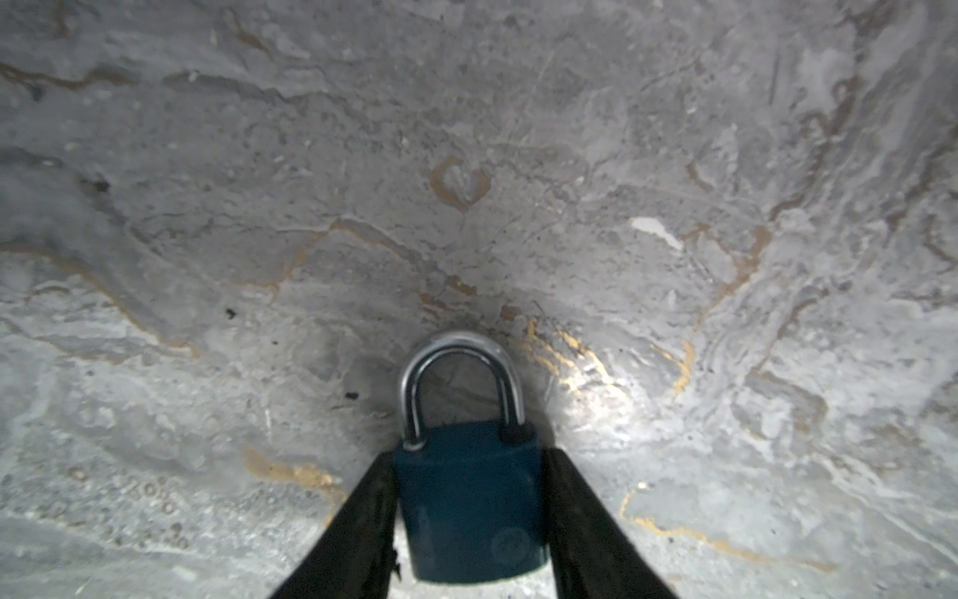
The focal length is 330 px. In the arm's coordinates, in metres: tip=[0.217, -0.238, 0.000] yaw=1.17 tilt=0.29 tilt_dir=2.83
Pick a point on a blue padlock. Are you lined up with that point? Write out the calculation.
Blue padlock: at (469, 498)
Where the gripper would land: (467, 474)
Gap right in the image ≈ 0.001 m
Gap up in the image ≈ 0.004 m
Image right, in the arm's axes = (cos(yaw), sin(yaw)) = (cos(1.17), sin(1.17)) = (0.390, 0.921)
Image up, in the arm's axes = (-sin(yaw), cos(yaw)) = (-0.921, 0.390)
Move = gap right * image right + gap up * image up = 0.001 * (0.390, 0.921) + 0.004 * (-0.921, 0.390) = (-0.003, 0.002) m
Goal = tip + move = (0.217, -0.238) + (-0.003, 0.002) = (0.214, -0.236) m
Length of the move = sqrt((-0.003)^2 + 0.002^2) = 0.004 m
Lined up (within 0.02 m)? 0.004 < 0.02, so yes
